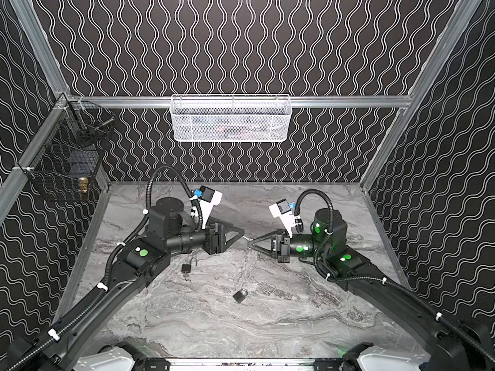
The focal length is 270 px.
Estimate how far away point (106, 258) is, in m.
0.995
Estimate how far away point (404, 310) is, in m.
0.475
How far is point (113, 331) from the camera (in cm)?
83.8
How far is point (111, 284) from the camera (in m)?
0.478
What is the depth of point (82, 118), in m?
0.996
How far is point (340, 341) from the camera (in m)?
0.821
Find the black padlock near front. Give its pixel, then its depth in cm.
(185, 268), 95.9 cm
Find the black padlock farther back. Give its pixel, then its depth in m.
(239, 296), 0.897 m
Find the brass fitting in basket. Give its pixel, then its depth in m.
(83, 181), 0.825 m
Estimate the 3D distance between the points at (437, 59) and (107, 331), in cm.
129.7
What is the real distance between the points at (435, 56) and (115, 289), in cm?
108.7
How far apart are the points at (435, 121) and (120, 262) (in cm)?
100.2
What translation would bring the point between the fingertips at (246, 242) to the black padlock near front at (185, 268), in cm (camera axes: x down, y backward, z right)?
12.0, -26.3, -19.1
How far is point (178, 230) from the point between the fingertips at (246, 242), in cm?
20.3
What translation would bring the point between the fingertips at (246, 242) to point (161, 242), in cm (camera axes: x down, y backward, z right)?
-1.7, 15.3, -18.4
